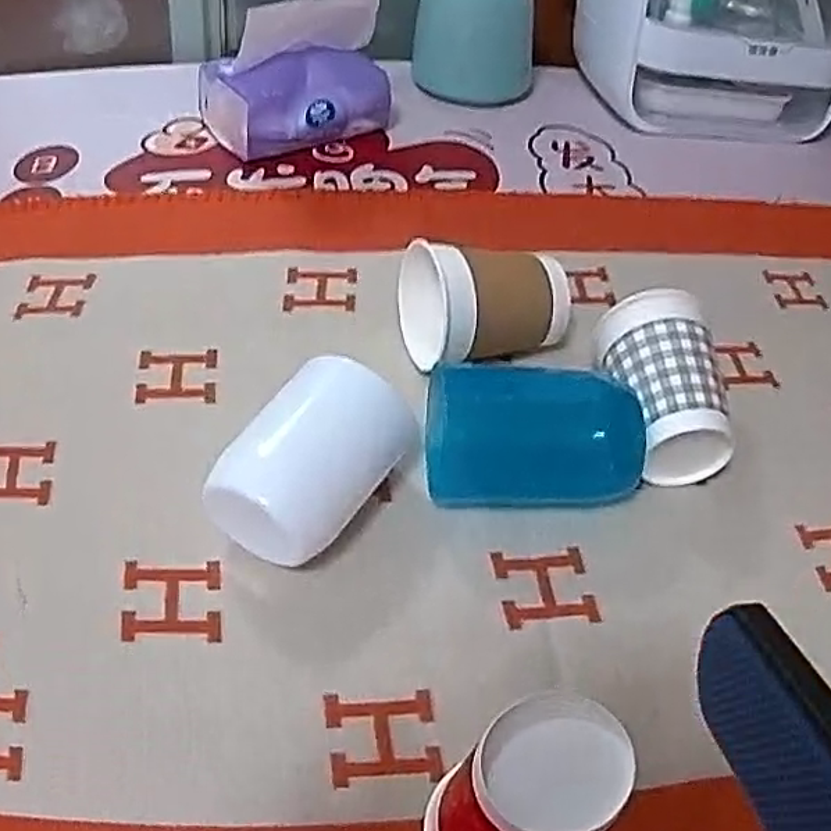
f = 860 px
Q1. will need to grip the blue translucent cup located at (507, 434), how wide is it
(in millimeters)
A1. 67 millimeters

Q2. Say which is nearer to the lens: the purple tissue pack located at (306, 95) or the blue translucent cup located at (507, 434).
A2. The blue translucent cup

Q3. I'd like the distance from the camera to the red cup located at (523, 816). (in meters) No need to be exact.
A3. 0.24 meters

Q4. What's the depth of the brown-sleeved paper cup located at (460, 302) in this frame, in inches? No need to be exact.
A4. 18 inches

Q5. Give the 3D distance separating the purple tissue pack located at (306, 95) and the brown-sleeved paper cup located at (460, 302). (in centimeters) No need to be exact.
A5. 29 centimeters

